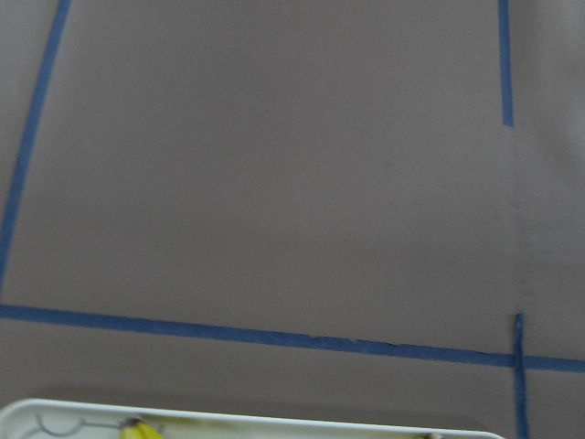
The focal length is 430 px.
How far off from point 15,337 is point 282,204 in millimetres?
218

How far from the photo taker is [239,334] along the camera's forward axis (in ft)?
1.049

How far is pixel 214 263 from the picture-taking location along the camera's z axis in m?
0.330

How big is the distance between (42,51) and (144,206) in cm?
16.2

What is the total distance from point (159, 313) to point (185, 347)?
32 mm

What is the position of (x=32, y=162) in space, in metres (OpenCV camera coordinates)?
(-0.204, -0.047, 0.332)

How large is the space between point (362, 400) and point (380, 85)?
265 mm

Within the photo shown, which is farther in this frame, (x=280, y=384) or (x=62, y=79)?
(x=62, y=79)

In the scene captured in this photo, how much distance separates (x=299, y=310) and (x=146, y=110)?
8.11 inches

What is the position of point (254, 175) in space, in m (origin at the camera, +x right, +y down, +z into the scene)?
(-0.032, -0.038, 0.350)

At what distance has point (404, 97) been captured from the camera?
38.2 centimetres

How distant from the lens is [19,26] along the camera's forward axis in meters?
0.357

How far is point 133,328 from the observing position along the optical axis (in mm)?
313

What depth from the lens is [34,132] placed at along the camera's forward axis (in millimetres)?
338

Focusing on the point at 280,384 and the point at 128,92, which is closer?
the point at 280,384

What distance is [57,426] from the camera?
0.290 metres

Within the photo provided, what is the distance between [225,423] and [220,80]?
0.273 m

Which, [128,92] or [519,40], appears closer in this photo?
[128,92]

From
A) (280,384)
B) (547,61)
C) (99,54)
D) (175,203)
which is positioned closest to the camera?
(280,384)

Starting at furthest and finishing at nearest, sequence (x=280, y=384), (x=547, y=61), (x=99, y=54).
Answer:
1. (x=547, y=61)
2. (x=99, y=54)
3. (x=280, y=384)

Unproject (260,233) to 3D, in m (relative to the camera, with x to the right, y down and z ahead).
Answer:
(-0.026, 0.009, 0.339)

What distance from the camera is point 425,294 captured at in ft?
1.123

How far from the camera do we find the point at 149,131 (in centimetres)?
34.9
